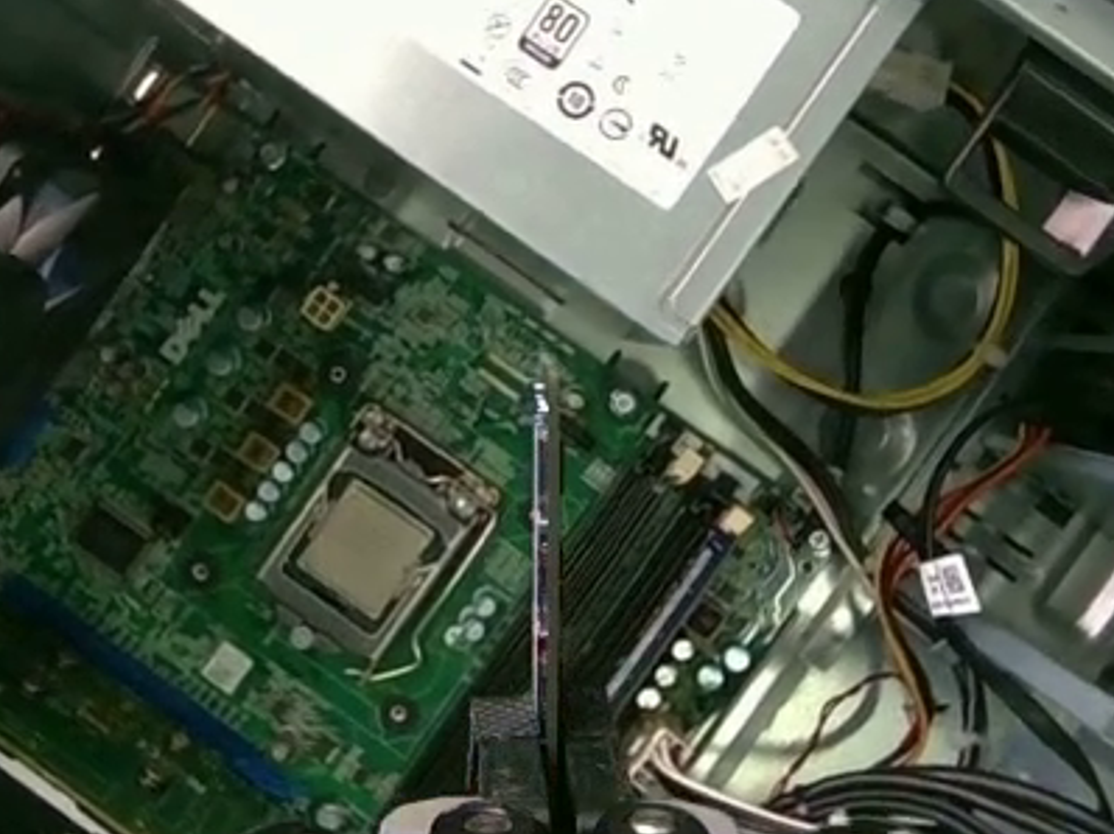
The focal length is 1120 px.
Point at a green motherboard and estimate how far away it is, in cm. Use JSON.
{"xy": [239, 577], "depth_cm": 34.3}
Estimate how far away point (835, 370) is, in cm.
34.6
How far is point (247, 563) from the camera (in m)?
0.343
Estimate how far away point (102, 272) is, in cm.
28.6
